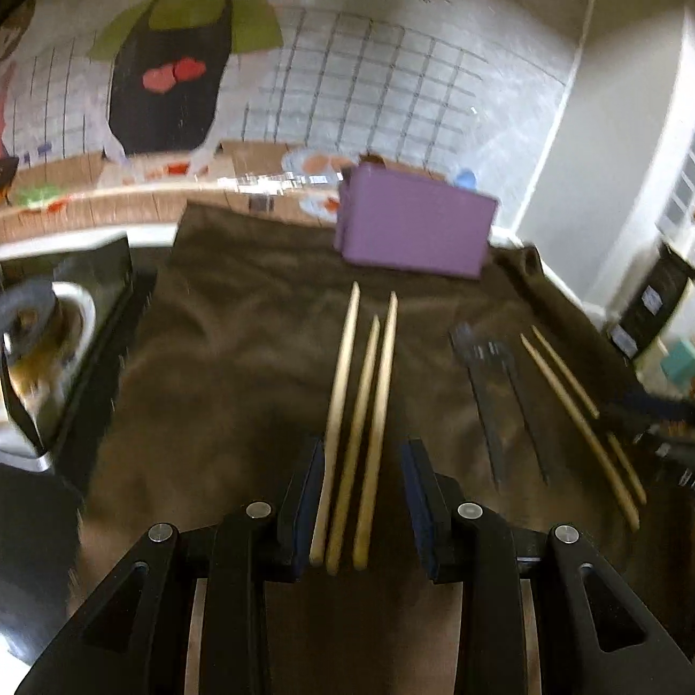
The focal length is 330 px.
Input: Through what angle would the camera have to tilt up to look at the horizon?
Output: Roughly 42 deg
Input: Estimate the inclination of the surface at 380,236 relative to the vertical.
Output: Roughly 11 deg
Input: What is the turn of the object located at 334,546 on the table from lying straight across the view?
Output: Roughly 81 deg
